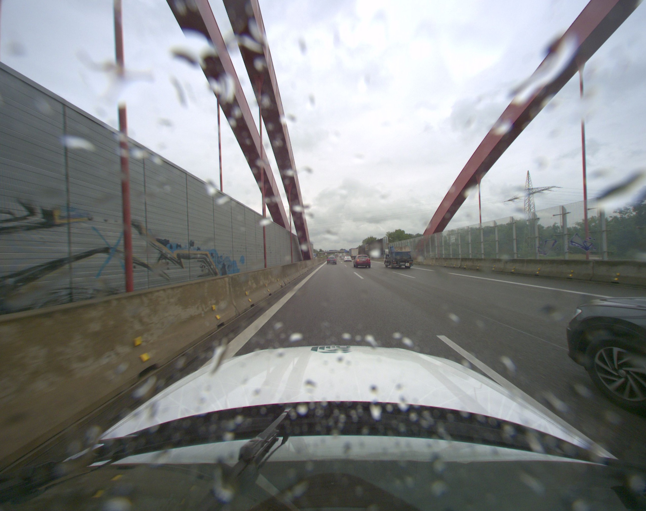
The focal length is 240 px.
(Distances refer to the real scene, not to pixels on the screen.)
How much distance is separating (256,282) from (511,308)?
7.52m

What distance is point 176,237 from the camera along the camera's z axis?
8.03m

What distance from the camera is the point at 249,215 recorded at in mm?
15747

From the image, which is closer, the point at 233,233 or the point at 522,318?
the point at 522,318

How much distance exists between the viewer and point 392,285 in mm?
11727

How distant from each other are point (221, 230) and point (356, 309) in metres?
7.95

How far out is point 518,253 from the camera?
18155mm

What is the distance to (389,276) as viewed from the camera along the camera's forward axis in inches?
663

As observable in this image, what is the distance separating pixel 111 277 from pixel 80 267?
739 mm

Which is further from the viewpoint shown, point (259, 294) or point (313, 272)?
point (313, 272)

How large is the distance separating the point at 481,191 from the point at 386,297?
21.7m

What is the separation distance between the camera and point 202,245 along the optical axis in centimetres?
967

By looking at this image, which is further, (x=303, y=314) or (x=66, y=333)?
(x=303, y=314)

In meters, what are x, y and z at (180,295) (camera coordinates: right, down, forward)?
(-2.46, 0.69, 4.04)

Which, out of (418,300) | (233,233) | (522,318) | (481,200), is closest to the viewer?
(522,318)

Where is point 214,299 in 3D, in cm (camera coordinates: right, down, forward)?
(-240, 94, 512)

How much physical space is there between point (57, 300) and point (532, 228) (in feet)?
74.2

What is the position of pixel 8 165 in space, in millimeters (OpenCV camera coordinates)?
(-5135, -1415, 3893)

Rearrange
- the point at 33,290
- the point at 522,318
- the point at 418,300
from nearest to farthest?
the point at 33,290, the point at 522,318, the point at 418,300

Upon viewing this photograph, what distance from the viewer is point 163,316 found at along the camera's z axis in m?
3.57

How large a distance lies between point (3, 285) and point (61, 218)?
1.48 meters

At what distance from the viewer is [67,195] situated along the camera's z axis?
481 cm

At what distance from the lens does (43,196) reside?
4.37 m
